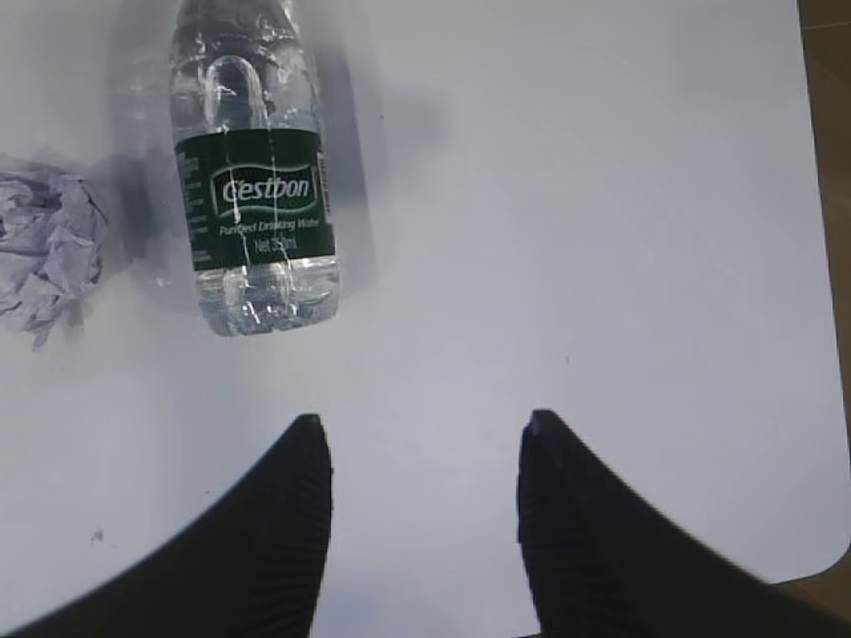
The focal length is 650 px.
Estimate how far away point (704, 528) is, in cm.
34.9
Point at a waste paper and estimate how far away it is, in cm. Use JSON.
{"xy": [47, 253], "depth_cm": 26.5}
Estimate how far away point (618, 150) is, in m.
0.328
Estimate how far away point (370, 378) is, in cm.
32.9
